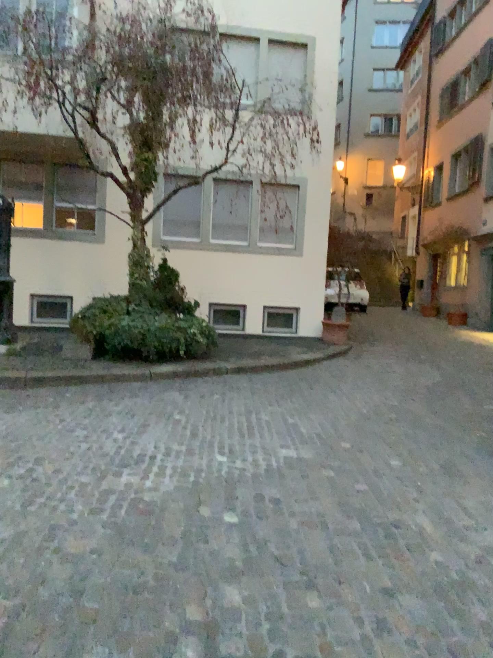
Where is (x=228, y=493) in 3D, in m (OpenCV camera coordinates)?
(-0.10, 1.03, 3.27)

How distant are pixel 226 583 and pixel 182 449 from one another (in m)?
1.71

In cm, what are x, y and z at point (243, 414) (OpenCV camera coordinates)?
(-1, 84, 496)

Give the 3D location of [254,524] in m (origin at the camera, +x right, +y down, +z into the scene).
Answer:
(0.05, 1.07, 2.87)

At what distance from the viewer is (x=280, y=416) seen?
4.88m

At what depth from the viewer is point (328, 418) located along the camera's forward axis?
4.86 meters

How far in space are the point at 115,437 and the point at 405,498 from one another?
2.12 m

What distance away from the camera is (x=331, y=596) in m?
2.26

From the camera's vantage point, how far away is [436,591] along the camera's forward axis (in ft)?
7.75

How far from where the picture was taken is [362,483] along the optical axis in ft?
11.7

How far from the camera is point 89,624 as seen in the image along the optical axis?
199 cm

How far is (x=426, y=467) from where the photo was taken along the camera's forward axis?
394 cm

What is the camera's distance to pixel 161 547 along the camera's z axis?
2.57 metres

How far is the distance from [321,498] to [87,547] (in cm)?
141

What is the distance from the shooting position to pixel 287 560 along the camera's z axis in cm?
253

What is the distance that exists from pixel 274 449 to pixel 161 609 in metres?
2.05
